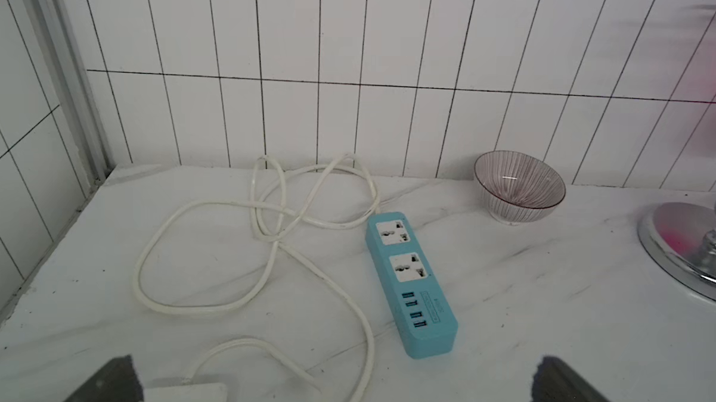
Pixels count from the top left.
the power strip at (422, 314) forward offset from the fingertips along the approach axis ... 8.4 in
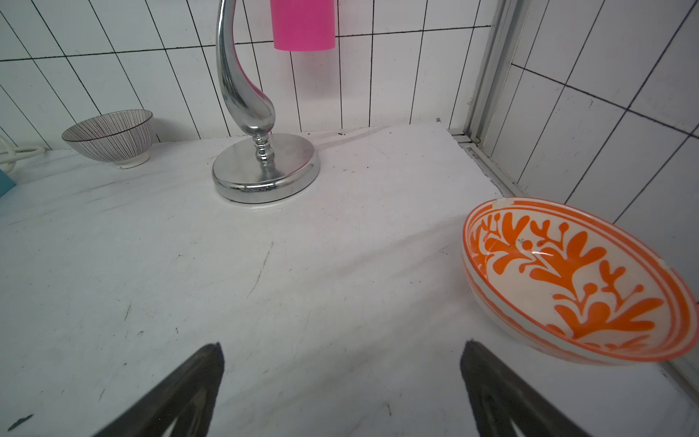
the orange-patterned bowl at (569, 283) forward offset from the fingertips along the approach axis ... 3.4 in
